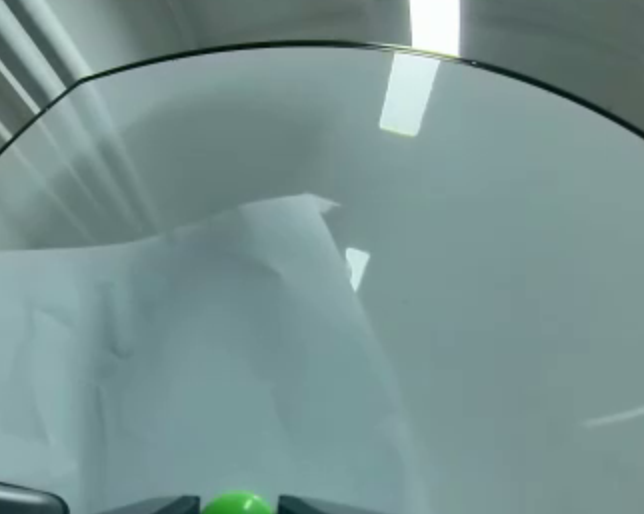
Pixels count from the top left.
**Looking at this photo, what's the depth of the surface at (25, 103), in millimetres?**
Its depth is about 873 mm.

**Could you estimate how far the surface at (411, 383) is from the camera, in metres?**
Roughly 0.11 m from the viewpoint.

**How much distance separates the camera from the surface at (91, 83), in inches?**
About 17 in.

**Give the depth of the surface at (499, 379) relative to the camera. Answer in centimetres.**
The surface at (499, 379) sits about 12 cm away.

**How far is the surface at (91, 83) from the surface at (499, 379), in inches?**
Roughly 26 in in a straight line.

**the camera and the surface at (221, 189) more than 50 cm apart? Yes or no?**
No

